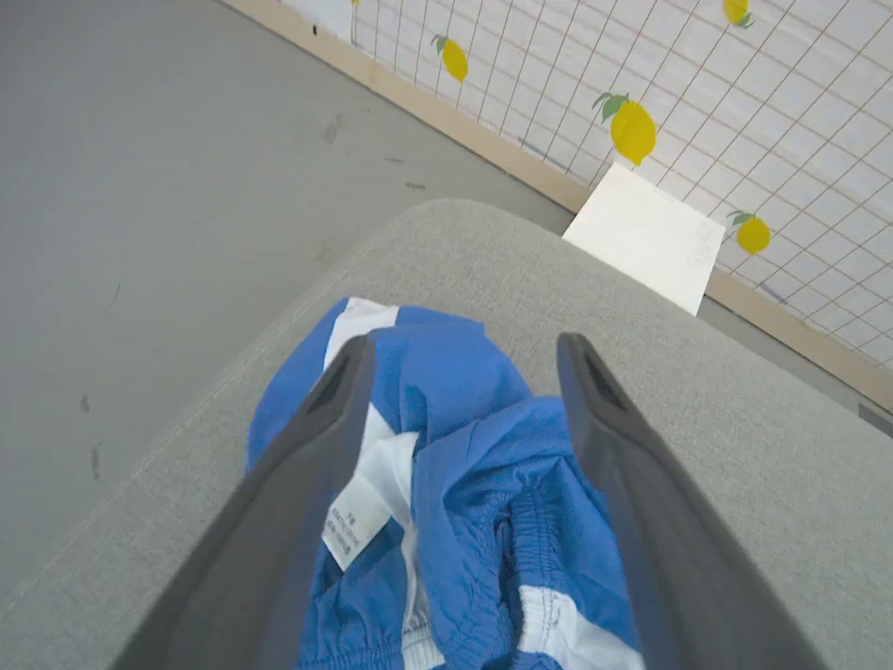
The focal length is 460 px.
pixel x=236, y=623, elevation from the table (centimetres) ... 19
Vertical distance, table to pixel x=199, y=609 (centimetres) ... 19
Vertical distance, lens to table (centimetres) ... 26
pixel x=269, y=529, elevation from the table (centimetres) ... 19
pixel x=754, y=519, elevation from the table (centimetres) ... 0
